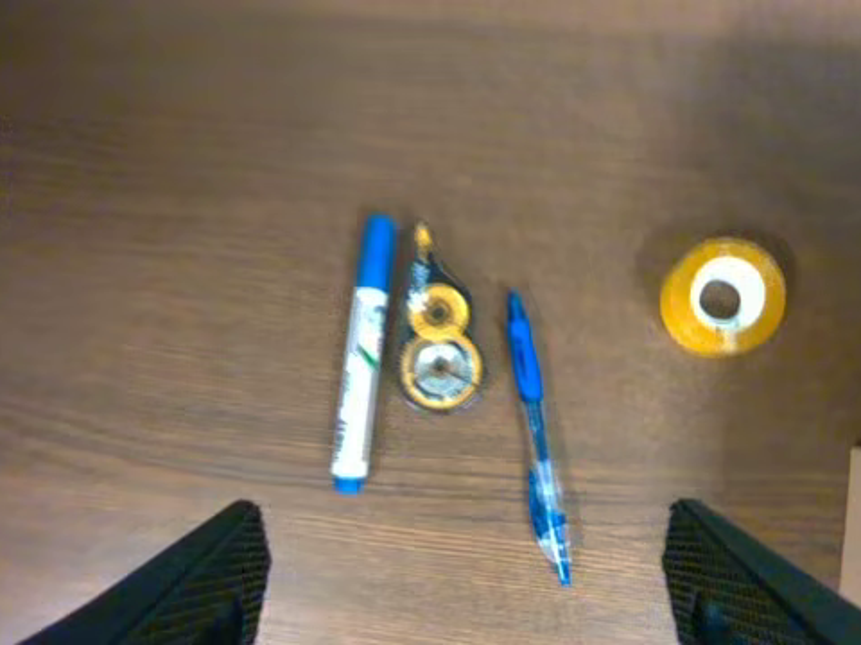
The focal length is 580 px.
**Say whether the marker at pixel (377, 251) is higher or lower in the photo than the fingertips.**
higher

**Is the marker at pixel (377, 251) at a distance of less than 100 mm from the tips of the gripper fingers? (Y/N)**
N

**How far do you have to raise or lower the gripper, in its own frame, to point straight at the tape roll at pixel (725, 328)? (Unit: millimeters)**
down 54

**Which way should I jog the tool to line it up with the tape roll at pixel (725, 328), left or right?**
right

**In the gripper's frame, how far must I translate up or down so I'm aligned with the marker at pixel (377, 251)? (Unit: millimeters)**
down 27

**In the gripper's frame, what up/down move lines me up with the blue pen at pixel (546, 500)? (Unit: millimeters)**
down 130

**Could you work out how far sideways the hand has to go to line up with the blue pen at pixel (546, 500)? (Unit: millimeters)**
right 36

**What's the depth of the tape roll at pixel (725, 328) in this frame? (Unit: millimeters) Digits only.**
281

